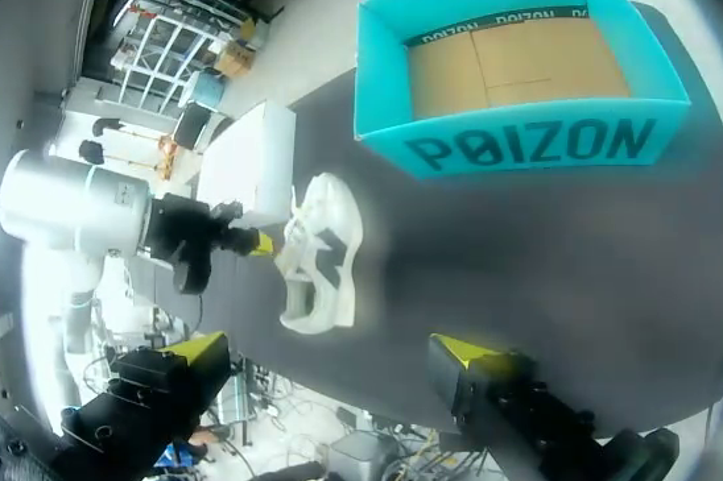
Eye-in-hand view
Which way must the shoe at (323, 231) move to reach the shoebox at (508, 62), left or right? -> Right
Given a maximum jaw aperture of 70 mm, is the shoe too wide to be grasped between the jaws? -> Yes
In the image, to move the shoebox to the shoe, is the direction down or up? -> Down
